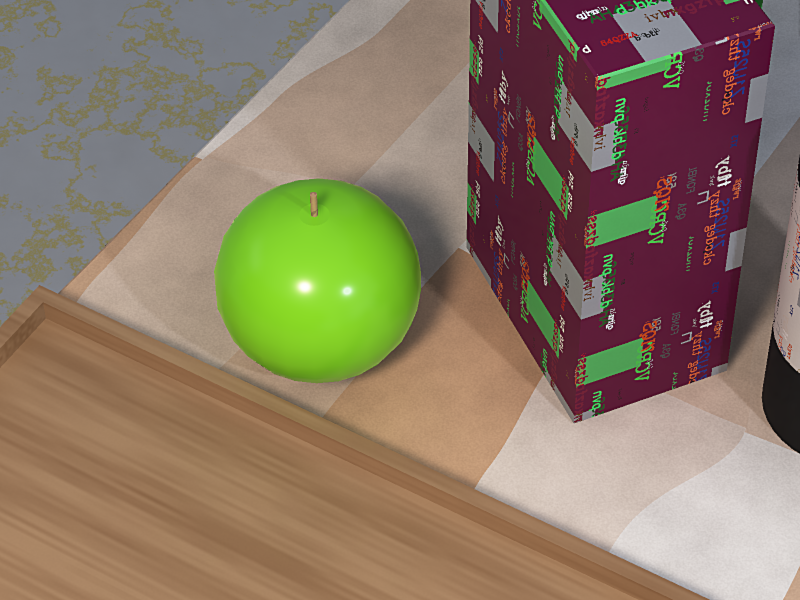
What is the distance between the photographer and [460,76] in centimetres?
99.6

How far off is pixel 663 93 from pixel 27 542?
26.8 centimetres

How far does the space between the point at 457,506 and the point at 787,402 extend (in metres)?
0.122

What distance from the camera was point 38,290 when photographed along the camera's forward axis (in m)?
0.904

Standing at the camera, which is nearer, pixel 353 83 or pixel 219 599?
pixel 219 599

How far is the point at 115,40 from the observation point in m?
2.215

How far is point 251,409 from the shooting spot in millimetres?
872

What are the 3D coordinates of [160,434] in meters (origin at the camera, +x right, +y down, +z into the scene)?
(-0.086, 0.048, 0.870)

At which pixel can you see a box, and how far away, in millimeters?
[615,183], 787 millimeters

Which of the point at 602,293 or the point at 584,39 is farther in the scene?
the point at 602,293

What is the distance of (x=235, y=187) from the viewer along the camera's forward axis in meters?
0.955

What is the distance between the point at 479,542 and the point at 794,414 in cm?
12.0

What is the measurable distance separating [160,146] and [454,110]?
1165 millimetres

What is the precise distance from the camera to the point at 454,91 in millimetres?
990

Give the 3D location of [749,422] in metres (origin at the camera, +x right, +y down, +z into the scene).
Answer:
(0.126, 0.044, 0.874)

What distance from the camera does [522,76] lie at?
812mm

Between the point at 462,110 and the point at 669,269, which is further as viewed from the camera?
the point at 462,110

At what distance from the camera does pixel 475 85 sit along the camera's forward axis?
0.861m
